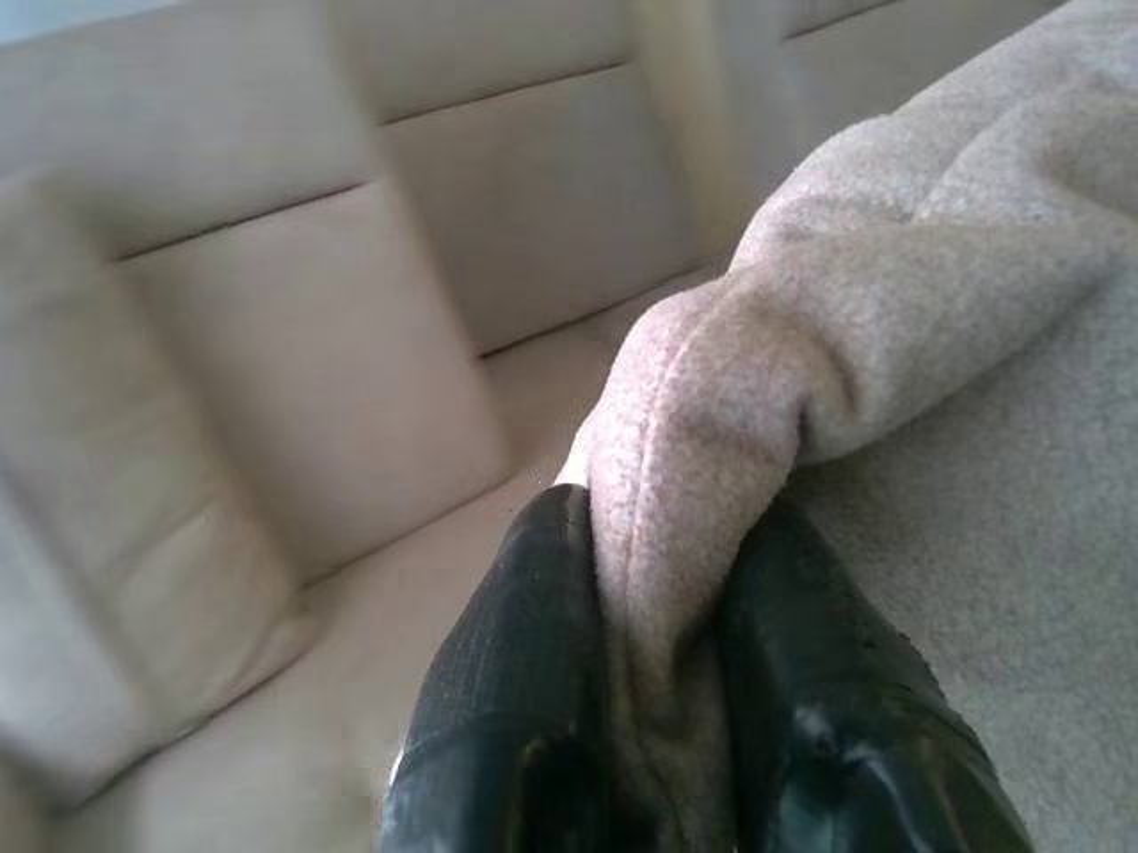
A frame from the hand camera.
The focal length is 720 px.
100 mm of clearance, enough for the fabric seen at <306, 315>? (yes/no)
no
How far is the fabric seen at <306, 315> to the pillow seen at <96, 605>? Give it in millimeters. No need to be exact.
365 mm
